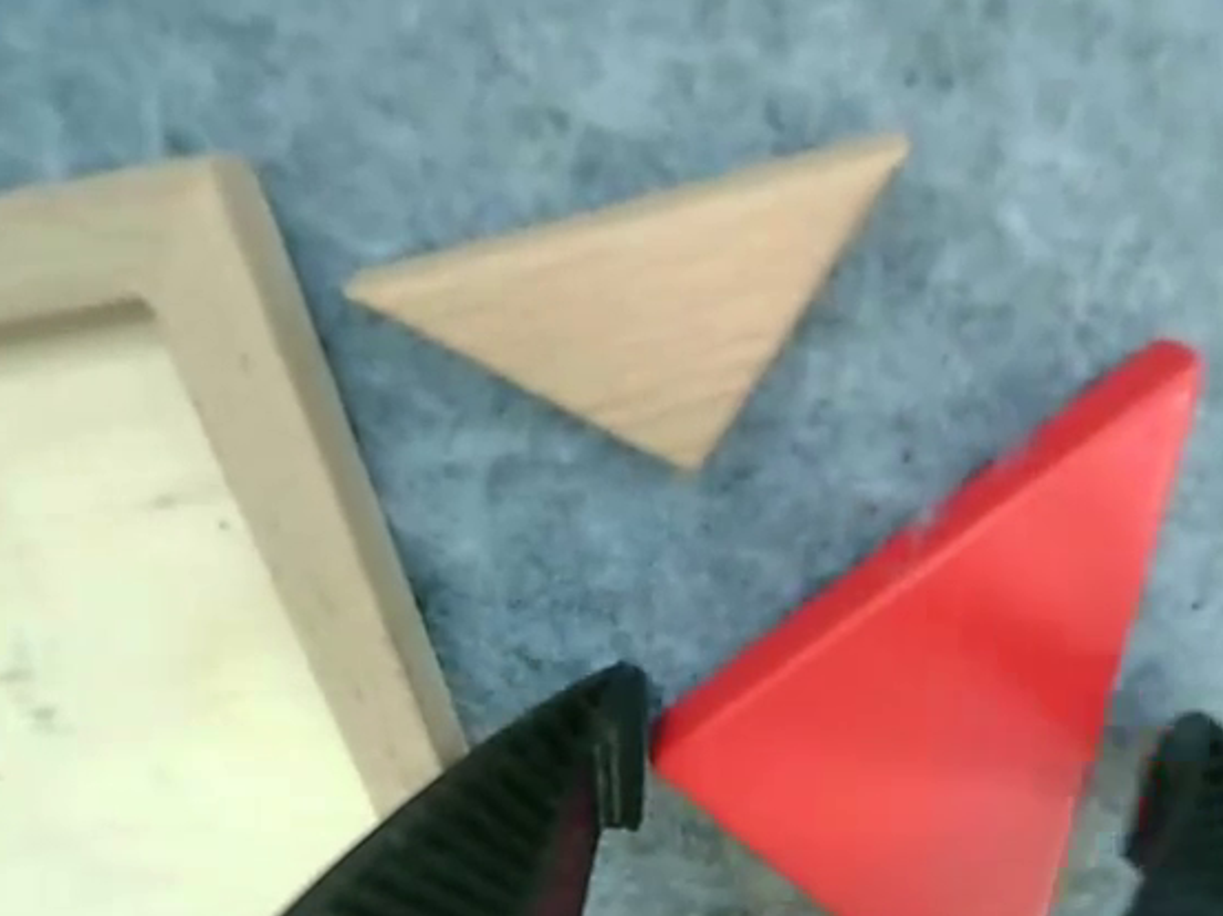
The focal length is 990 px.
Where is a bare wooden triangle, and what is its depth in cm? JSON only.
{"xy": [646, 315], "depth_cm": 8.4}
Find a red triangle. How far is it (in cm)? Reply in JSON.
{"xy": [945, 715], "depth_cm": 10.6}
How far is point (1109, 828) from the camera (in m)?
0.122
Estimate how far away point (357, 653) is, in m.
0.101
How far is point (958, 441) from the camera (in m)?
0.099
